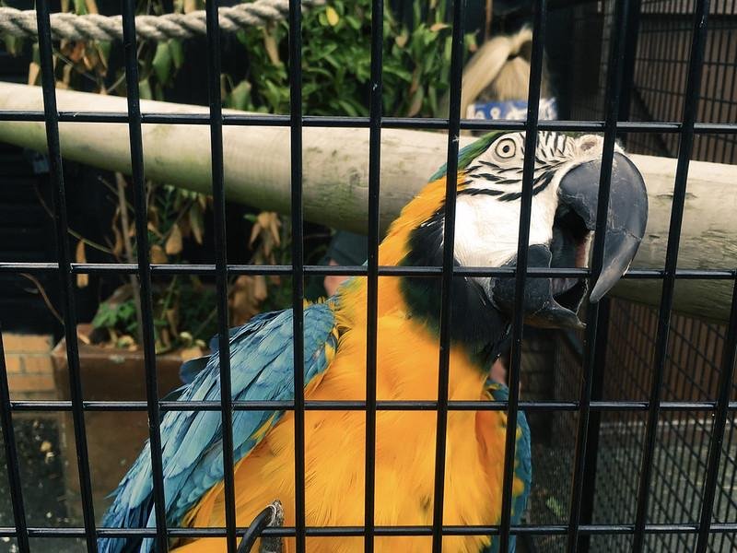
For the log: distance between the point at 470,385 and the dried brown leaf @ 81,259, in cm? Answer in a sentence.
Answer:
The straight-line distance between the point at 470,385 and the dried brown leaf @ 81,259 is 99.1 centimeters.
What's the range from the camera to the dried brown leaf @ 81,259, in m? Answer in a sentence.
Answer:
The camera is separated from the dried brown leaf @ 81,259 by 1.540 meters.
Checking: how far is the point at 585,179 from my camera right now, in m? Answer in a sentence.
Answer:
The distance between the lens and the point at 585,179 is 0.625 meters.
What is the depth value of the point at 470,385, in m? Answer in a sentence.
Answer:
In camera coordinates, the point at 470,385 has a depth of 0.682 meters.
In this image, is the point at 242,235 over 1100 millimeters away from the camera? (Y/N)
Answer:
Y.
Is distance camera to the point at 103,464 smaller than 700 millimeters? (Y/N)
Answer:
N.
